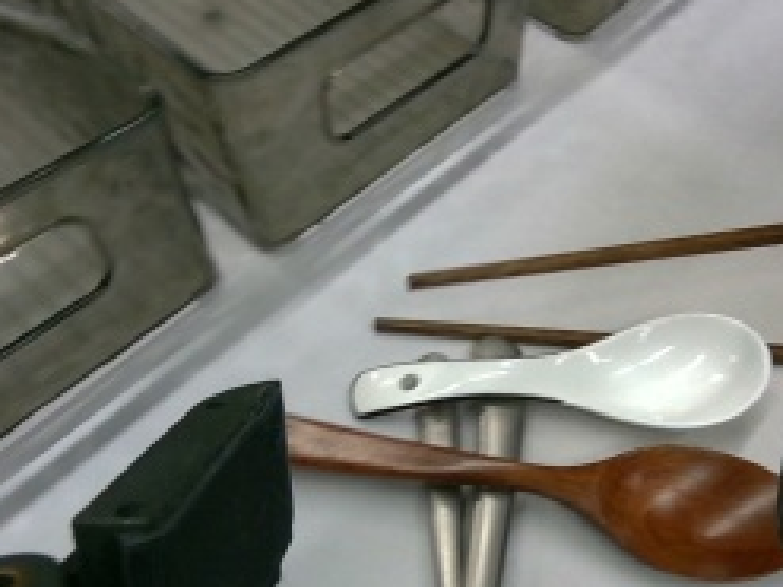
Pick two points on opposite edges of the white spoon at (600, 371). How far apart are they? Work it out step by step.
True span ≈ 13.1 cm
Edges: (362, 371), (768, 371)
Span in pixels = 768 − 362 = 406 px
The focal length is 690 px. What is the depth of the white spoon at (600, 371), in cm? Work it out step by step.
Depth = focal length × true span / span in pixels = 690 × 13.1 / 406 = 22.3 cm
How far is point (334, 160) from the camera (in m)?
0.24
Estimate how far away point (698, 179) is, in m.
0.29
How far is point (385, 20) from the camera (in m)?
0.22
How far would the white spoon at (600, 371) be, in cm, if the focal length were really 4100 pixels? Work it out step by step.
Depth = focal length × true span / span in pixels = 4100 × 13.1 / 406 = 132.3 cm
